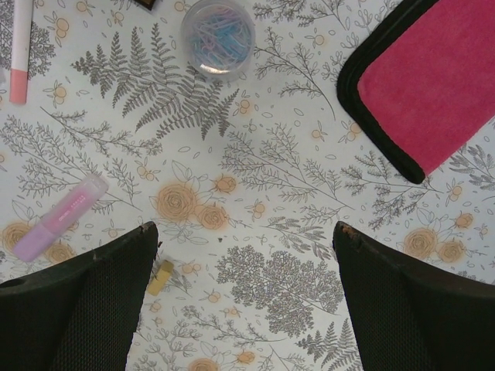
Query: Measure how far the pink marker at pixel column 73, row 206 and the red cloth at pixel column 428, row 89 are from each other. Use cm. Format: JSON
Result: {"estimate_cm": 37.5}
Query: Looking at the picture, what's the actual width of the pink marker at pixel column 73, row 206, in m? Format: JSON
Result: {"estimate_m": 0.024}
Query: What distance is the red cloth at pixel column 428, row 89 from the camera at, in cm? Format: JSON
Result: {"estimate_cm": 30.1}
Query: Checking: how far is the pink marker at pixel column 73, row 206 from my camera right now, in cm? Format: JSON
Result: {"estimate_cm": 30.2}
